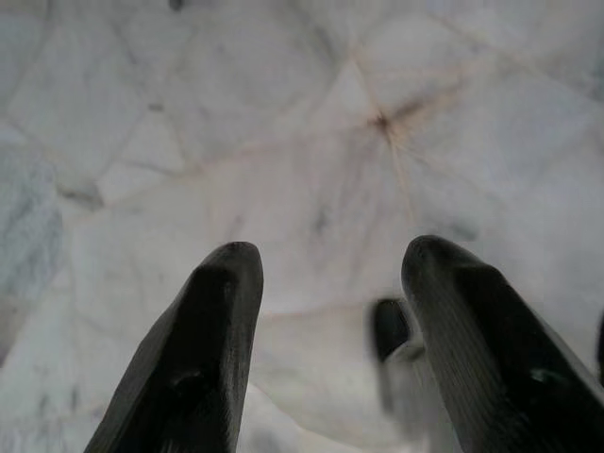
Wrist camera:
How far does the camera sit from the point at column 280, row 25? Reply in plain English.
Somewhere near 81.8 centimetres.
I'd like the distance from the camera to the point at column 404, row 216. Reply in plain English.
It's roughly 68.6 centimetres from the lens.
In the actual world, the point at column 93, row 174 is how far from the point at column 280, row 25? Reply in plain English.
Best guess: 52.9 centimetres.
Figure out the depth difference between the point at column 63, row 165 and the closer point at column 342, row 384
Reply in plain English.
Looks like 19.2 centimetres.
what depth is the point at column 340, row 247 at
Reply in plain English.
The depth is 70.3 centimetres.
From the point at column 363, row 86, how far is the point at column 404, row 216? Reply in plain English.
Best guess: 27.3 centimetres.
distance camera the point at column 363, row 86
Reply in plain English.
Somewhere near 74.6 centimetres.
What depth does the camera see the point at column 93, row 174 at? Reply in plain English.
The point at column 93, row 174 sits about 85.0 centimetres away.
